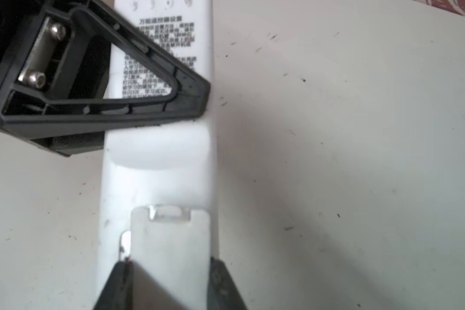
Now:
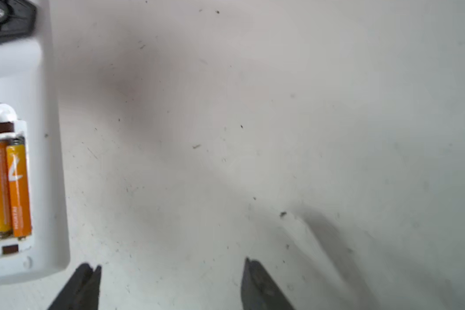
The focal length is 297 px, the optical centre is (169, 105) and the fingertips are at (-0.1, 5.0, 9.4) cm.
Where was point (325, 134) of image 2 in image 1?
[437, 244]
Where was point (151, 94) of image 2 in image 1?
[236, 158]
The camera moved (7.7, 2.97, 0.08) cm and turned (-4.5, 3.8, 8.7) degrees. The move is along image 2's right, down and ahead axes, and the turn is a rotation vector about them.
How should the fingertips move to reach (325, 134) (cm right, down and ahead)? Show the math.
Match in image 1: (437, 244)
Lens distortion: small
Without the rotation = (437, 244) rotated by (4.5, -3.8, -8.7) degrees = (411, 173)
Parallax in x = 411 - 325 = 86 px
Pixels from centre = 411 - 169 = 242 px
Depth = (focal length * move right - pixels from centre * move ahead) / parallax = (297 * 7.7 - 242 * 0.08) / 86 = (2286.9 - 19.36) / 86 = 2267.54 / 86 = 26.4 cm
Right of the camera ≈ 13.9 cm
Down from the camera ≈ 2.4 cm
Offset = (right, down, depth) - fingertips = (13.9, 2.4, 26.4) - (-0.1, 5.0, 9.4) = (14.0, -2.6, 17.0) cm
If I closed now, would that point be between the fingertips? no
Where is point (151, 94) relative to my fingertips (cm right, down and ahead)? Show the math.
Match in image 1: (236, 158)
Lens distortion: small
Without the rotation = (236, 158) rotated by (4.5, -3.8, -8.7) degrees = (220, 125)
Parallax in x = 220 - 151 = 69 px
Pixels from centre = 220 - 169 = 51 px
Depth = (focal length * move right - pixels from centre * move ahead) / parallax = (297 * 7.7 - 51 * 0.08) / 69 = (2286.9 - 4.08) / 69 = 2282.82 / 69 = 33.1 cm
Right of the camera = (x - centre x) * depth / focal length = (151 - 169) * 33.1 / 297 = -2.0 cm
Down from the camera = (y - centre y) * depth / focal length = (94 - 105) * 33.1 / 297 = -1.2 cm
Offset = (right, down, depth) - fingertips = (-2.0, -1.2, 33.1) - (-0.1, 5.0, 9.4) = (-1.9, -6.2, 23.7) cm
If I closed now, would that point be between the fingertips? no
